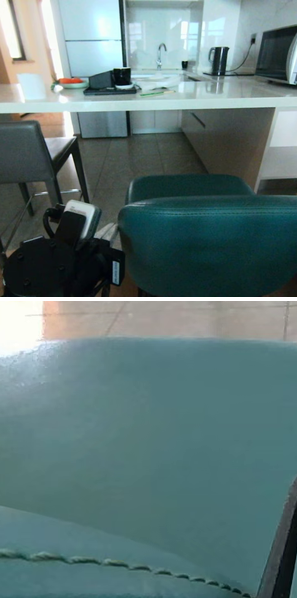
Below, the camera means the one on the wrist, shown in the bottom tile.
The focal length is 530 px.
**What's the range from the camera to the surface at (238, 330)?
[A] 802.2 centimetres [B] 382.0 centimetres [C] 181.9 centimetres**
C

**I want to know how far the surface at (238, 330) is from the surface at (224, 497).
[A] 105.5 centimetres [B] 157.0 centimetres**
B

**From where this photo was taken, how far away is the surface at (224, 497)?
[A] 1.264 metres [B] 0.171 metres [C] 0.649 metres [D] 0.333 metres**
D

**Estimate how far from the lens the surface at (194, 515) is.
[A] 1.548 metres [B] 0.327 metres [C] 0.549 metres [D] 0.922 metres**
B

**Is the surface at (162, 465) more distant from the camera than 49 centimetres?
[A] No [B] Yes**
A

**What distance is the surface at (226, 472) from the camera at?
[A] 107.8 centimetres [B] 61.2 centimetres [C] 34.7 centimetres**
C

